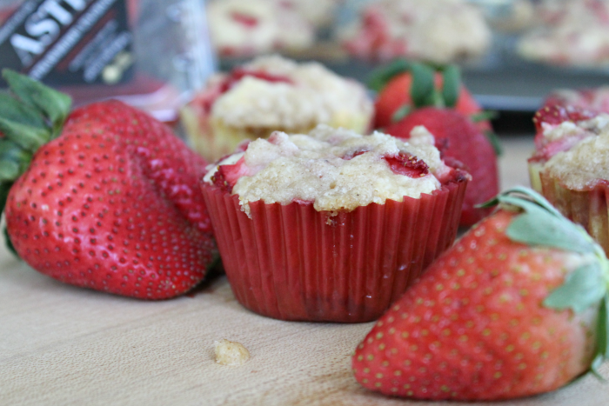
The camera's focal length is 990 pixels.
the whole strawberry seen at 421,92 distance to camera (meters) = 0.357
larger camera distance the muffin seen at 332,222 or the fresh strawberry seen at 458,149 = fresh strawberry
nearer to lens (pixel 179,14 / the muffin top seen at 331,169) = muffin top seen at 331,169
